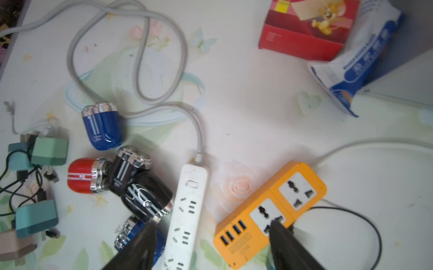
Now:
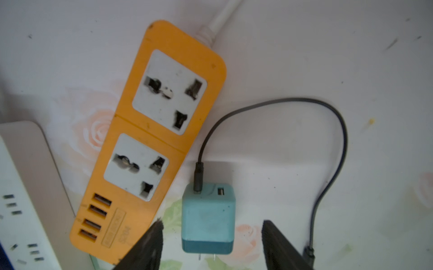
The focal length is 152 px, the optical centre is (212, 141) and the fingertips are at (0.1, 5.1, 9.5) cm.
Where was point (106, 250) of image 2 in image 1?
[230, 254]
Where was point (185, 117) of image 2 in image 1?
[300, 203]
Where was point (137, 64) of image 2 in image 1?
[288, 173]
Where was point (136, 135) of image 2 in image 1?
[275, 201]
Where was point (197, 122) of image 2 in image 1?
[306, 208]
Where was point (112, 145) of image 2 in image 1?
[261, 201]
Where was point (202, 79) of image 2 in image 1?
[314, 190]
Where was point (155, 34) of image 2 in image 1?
[300, 166]
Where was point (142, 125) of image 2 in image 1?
[279, 198]
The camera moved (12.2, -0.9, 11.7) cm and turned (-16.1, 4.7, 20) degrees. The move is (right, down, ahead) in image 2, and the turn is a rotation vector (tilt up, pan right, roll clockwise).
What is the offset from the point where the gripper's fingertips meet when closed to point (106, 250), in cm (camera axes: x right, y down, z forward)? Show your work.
Same point in image 1: (230, 254)
Lens distortion: small
Corrected for the turn = (230, 254) rotated by (16.1, -4.7, -20) degrees = (241, 189)
Disparity in x = 241 - 106 = 135 px
Pixels from centre = 241 - 212 = 29 px
Depth = (focal length * move right - pixels from centre * move ahead) / disparity = (152 * 12.2 - 29 * 11.7) / 135 = (1854.4 - 339.3) / 135 = 1515.1 / 135 = 11.2 cm
Right of the camera ~ -7.9 cm
Down from the camera ~ 7.6 cm
Offset = (right, down, depth) - fingertips = (-7.9, 7.6, 11.2) - (0.1, 5.1, 9.5) = (-8.0, 2.5, 1.7) cm
Between the fingers? no
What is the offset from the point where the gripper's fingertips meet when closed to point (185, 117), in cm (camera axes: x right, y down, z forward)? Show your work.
Same point in image 1: (300, 203)
Lens distortion: small
Corrected for the turn = (300, 203) rotated by (16.1, -4.7, -20) degrees = (288, 128)
Disparity in x = 288 - 185 = 103 px
Pixels from centre = 288 - 212 = 76 px
Depth = (focal length * move right - pixels from centre * move ahead) / disparity = (152 * 12.2 - 76 * 11.7) / 103 = (1854.4 - 889.2) / 103 = 965.2 / 103 = 9.4 cm
Right of the camera = (x - centre x) * depth / focal length = (185 - 212) * 9.4 / 152 = -1.7 cm
Down from the camera = (y - centre y) * depth / focal length = (117 - 141) * 9.4 / 152 = -1.5 cm
Offset = (right, down, depth) - fingertips = (-1.7, -1.5, 9.4) - (0.1, 5.1, 9.5) = (-1.8, -6.6, -0.1) cm
Between the fingers? no
